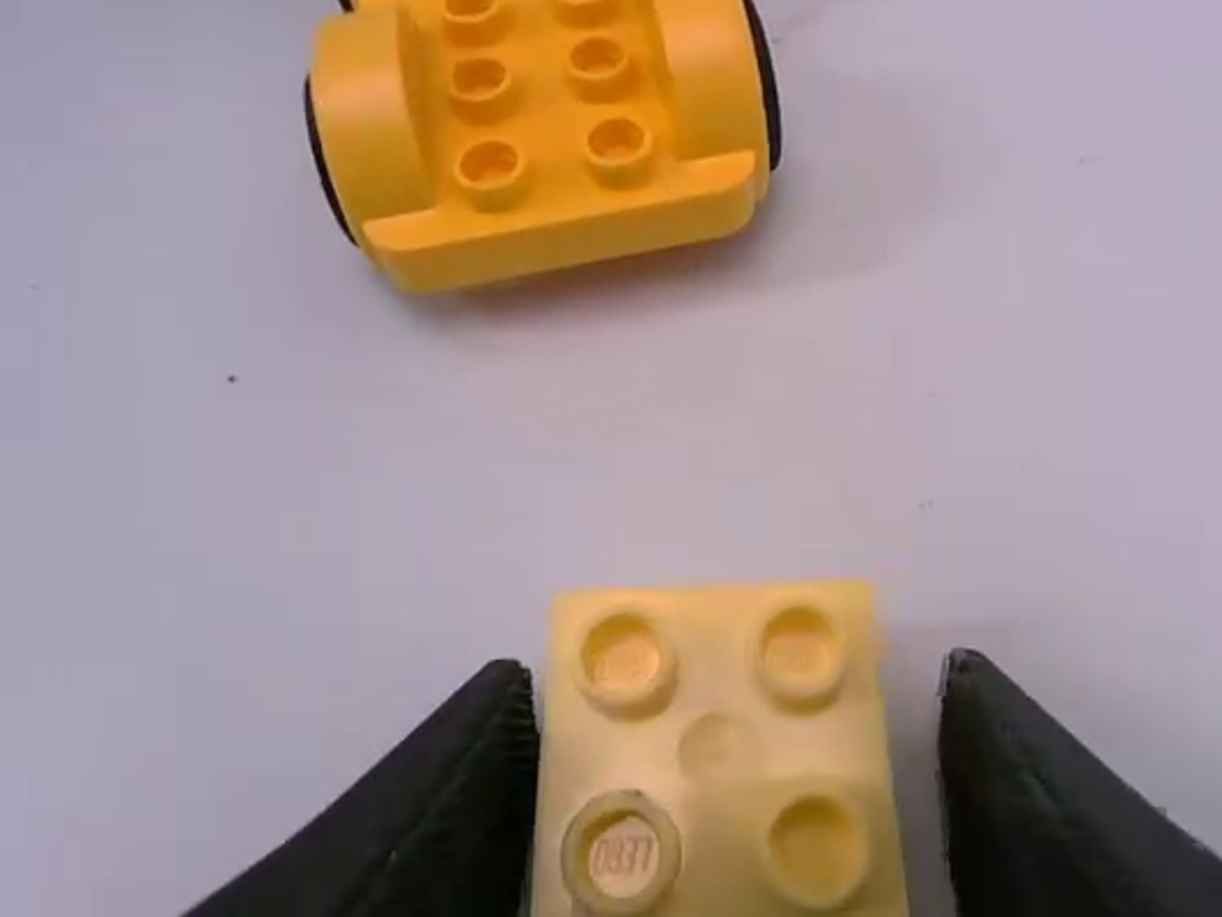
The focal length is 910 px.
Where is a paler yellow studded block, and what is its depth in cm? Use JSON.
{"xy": [713, 780], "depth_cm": 8.0}
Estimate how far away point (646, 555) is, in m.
0.111
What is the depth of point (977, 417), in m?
0.120
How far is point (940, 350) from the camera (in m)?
0.125
